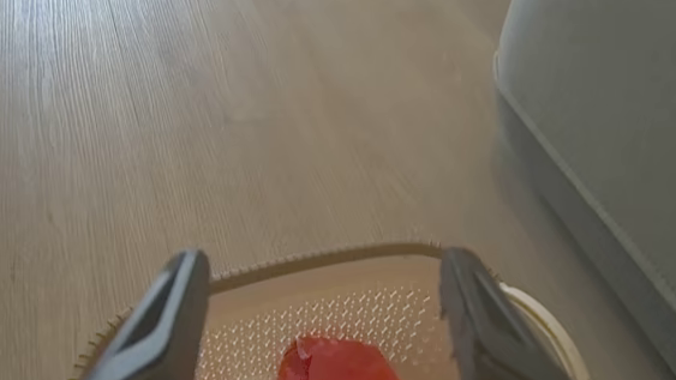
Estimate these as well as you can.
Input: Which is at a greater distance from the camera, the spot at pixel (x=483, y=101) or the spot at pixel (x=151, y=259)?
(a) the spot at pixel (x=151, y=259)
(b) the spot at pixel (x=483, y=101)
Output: b
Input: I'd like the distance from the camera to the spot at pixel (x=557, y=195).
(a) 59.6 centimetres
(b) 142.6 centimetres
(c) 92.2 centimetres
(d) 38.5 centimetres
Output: a
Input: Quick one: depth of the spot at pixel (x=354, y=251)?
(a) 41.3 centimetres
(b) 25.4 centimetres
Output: a
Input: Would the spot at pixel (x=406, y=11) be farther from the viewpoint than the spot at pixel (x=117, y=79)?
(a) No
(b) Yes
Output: b
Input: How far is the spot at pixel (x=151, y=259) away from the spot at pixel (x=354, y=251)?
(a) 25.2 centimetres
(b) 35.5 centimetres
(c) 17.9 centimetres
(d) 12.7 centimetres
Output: a
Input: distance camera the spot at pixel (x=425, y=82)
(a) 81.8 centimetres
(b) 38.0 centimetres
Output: a
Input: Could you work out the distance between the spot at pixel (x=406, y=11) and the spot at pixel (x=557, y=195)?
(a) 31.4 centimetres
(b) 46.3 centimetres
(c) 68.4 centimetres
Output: b
